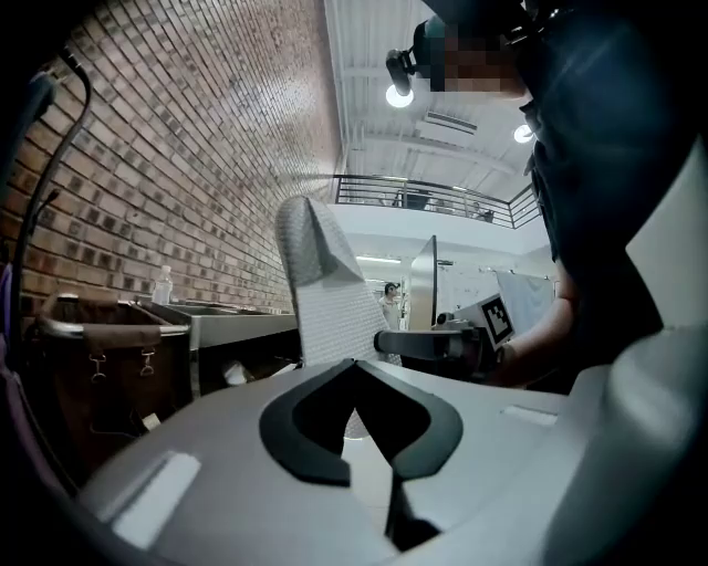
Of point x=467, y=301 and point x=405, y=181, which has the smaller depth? point x=467, y=301
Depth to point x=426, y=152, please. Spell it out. three hundred seventy-nine centimetres
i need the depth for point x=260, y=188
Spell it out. one hundred nine centimetres
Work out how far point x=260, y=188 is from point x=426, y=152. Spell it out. four hundred eighty-six centimetres
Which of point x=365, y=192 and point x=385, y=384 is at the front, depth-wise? point x=385, y=384
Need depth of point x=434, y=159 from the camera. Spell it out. three hundred ninety-six centimetres
